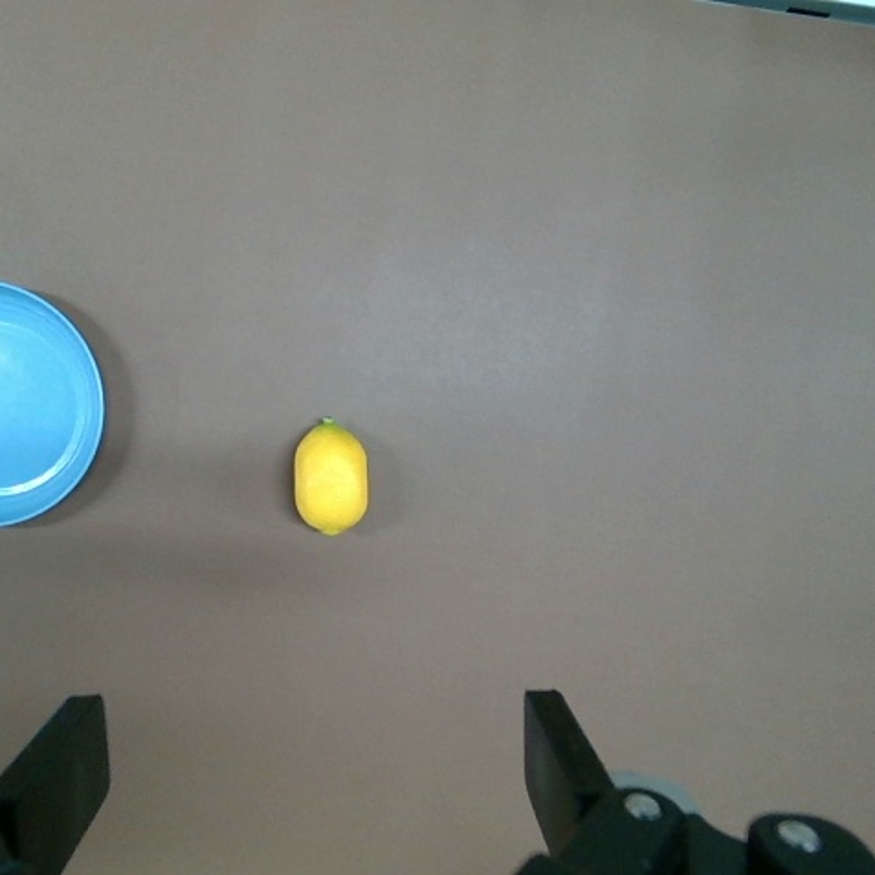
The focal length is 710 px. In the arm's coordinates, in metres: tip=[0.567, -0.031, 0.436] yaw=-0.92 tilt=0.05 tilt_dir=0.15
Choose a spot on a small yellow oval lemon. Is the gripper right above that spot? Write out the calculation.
Small yellow oval lemon: at (332, 477)
Where the gripper would land: (332, 486)
Offset right in the image ≈ 0.000 m
Offset up in the image ≈ 0.007 m
Image right, in the arm's axes = (cos(yaw), sin(yaw)) = (cos(-0.92), sin(-0.92)) = (0.606, -0.796)
Image up, in the arm's axes = (-sin(yaw), cos(yaw)) = (0.796, 0.606)
Move = offset right * image right + offset up * image up = 0.000 * (0.606, -0.796) + 0.007 * (0.796, 0.606) = (0.006, 0.004) m
New position = tip + move = (0.567, -0.031) + (0.006, 0.004) = (0.573, -0.027) m
Distance to move = sqrt(0.006^2 + 0.004^2) = 0.007 m
Lined up (within 0.02 m)? 0.007 < 0.02, so yes
